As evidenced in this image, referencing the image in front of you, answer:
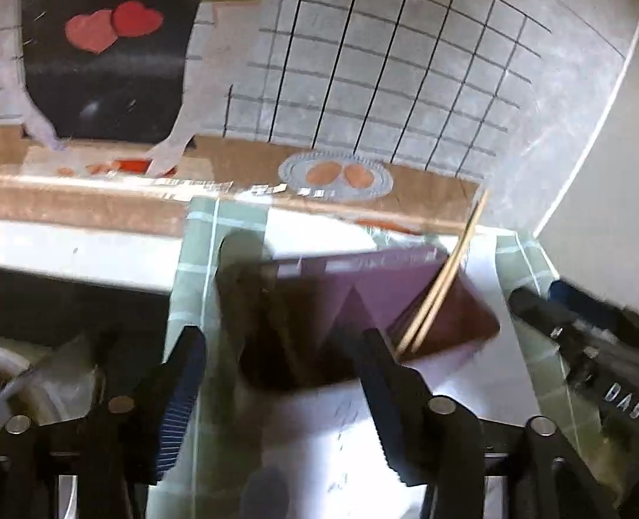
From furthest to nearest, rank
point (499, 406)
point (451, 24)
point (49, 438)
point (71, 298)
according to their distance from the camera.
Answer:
1. point (499, 406)
2. point (71, 298)
3. point (451, 24)
4. point (49, 438)

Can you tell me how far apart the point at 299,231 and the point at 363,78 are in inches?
6.09

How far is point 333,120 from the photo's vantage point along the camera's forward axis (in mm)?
304

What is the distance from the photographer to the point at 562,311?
159mm

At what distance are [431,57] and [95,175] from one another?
0.333 m

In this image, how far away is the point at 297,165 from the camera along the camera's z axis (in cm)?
33.2

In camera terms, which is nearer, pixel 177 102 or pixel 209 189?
pixel 177 102

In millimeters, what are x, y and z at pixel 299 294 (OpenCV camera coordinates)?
(-12, 22, 231)

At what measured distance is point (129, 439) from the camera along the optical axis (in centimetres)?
6.6

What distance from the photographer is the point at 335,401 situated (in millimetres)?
195

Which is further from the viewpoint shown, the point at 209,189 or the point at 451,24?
the point at 209,189

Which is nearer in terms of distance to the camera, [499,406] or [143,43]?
[143,43]

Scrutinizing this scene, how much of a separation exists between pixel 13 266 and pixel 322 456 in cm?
33.8

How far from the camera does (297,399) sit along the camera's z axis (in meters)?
0.174

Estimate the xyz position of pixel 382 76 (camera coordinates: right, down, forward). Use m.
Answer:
(0.057, -0.154, 0.277)

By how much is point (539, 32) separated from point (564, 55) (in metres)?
0.046

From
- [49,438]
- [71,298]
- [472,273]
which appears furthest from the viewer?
[472,273]

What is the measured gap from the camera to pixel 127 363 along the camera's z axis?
0.813 ft

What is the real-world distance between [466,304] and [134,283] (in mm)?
287

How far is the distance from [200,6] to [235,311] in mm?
223

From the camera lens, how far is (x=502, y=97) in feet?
0.990

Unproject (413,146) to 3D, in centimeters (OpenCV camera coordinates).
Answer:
(9.4, -10.8, 33.4)

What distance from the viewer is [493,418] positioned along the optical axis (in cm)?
30.5
